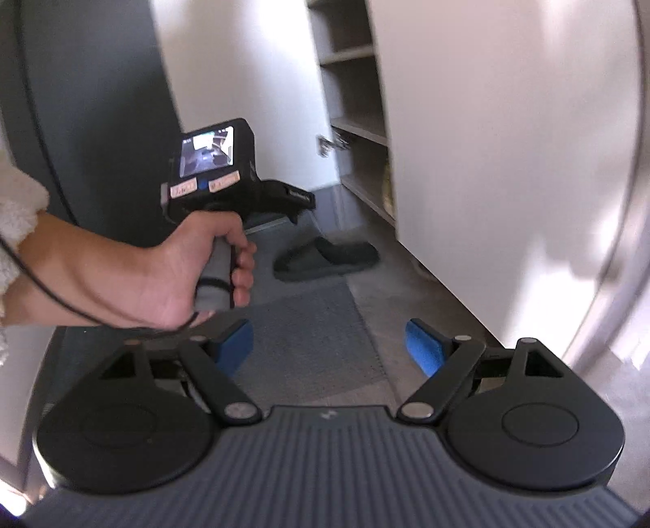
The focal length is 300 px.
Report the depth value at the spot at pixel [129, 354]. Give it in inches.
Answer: 3.0
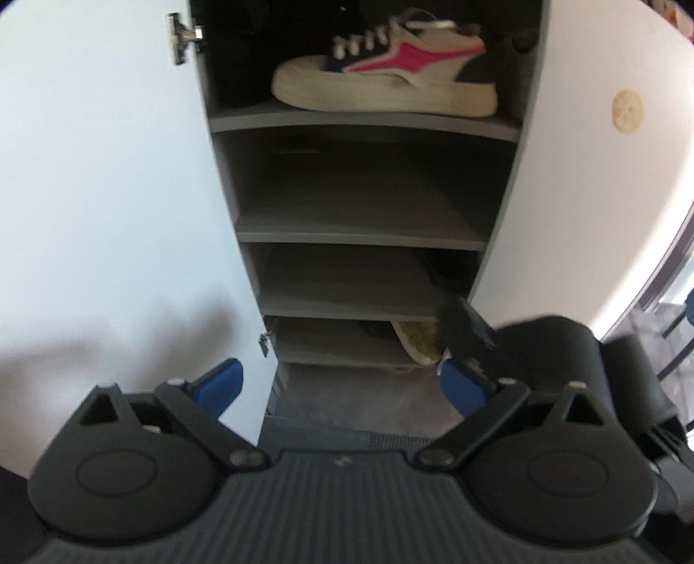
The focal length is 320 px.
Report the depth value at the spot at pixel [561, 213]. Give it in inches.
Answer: 12.5
